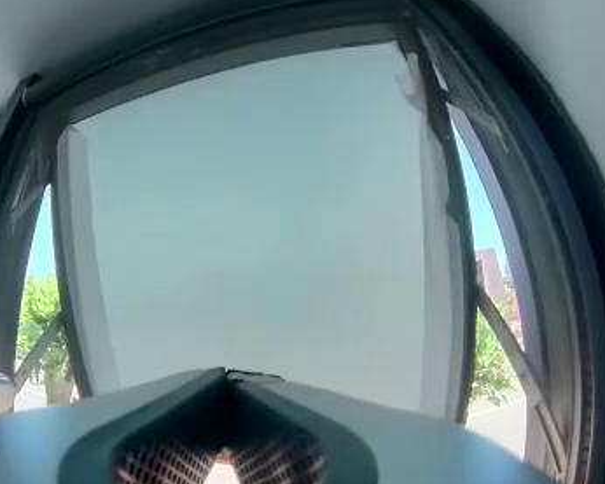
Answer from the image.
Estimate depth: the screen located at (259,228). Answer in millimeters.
455mm
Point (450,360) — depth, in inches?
17.6in
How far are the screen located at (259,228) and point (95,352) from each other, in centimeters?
47.3cm
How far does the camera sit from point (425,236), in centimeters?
45.2cm
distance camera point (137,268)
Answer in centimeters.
45.3cm
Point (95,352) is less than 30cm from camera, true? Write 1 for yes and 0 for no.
0
